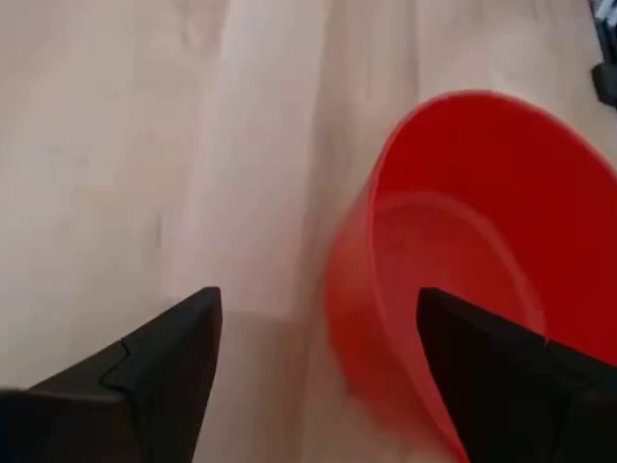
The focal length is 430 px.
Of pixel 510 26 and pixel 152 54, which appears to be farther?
pixel 510 26

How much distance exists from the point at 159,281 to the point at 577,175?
5.70 inches

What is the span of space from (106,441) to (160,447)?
0.064 feet

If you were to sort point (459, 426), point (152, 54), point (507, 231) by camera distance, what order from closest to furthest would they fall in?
point (459, 426) < point (152, 54) < point (507, 231)

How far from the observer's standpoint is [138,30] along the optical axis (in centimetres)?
14.1

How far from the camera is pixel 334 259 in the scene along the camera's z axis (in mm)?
132

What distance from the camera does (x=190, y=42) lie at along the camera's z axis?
0.490 feet

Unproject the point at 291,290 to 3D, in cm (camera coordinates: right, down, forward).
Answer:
(-0.6, 1.9, 13.5)

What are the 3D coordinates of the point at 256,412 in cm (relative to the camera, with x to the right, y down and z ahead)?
(-1.5, 5.1, 11.7)

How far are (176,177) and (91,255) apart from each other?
0.113ft

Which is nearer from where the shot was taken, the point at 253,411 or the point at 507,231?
the point at 253,411

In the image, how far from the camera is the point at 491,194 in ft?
0.552

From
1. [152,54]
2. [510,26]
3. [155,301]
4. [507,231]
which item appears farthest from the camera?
[510,26]

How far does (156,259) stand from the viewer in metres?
0.119

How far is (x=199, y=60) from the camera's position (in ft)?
0.487

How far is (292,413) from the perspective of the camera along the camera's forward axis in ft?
0.399

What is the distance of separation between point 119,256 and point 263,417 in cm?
6.1

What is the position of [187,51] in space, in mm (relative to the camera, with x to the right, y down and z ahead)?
(-43, -63, 147)

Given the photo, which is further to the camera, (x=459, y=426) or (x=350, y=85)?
(x=350, y=85)

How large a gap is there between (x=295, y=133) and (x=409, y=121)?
49 mm

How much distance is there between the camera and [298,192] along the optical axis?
148mm

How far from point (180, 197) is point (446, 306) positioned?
8.2 centimetres

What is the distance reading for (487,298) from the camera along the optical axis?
169 millimetres
